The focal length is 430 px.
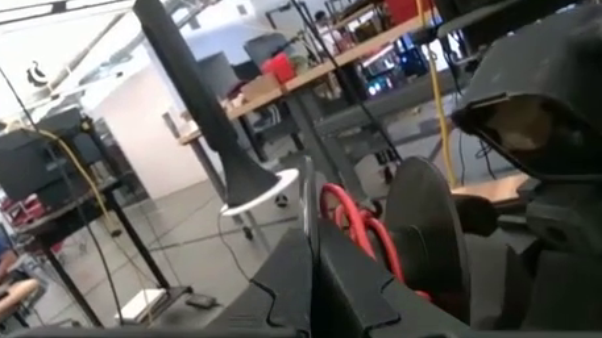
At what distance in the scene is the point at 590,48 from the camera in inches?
4.64

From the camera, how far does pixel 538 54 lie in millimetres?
131

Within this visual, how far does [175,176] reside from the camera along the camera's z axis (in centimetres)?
601.0

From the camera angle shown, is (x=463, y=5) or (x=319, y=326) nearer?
(x=319, y=326)

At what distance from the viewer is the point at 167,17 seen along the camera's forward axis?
5.682ft

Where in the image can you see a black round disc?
(427,240)

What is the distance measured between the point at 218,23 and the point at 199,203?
230.7cm

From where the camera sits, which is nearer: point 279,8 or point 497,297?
point 497,297

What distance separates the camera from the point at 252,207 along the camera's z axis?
1.771m

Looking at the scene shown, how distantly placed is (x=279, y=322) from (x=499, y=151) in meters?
0.130

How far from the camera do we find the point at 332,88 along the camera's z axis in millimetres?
2838

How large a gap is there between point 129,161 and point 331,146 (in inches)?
164.10

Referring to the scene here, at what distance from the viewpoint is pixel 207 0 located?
17.388 ft

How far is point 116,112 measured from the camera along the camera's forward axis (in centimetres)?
579.3

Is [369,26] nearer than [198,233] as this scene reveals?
Yes

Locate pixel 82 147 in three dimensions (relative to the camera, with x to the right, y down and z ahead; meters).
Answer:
(-1.253, -0.120, 2.358)

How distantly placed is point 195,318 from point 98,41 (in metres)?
4.463

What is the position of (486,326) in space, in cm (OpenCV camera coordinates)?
(6.2, 5.3, 14.6)
